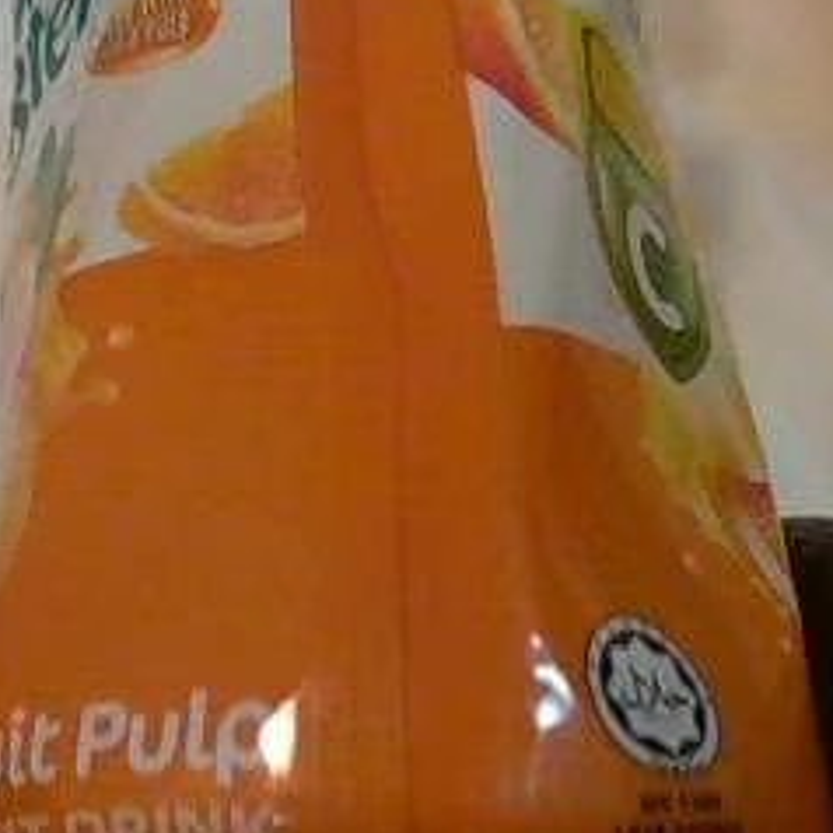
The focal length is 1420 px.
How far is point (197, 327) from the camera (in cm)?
7.5
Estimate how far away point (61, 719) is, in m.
0.069
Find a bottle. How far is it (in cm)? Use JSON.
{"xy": [365, 323], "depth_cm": 7.3}
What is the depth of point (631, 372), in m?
0.077
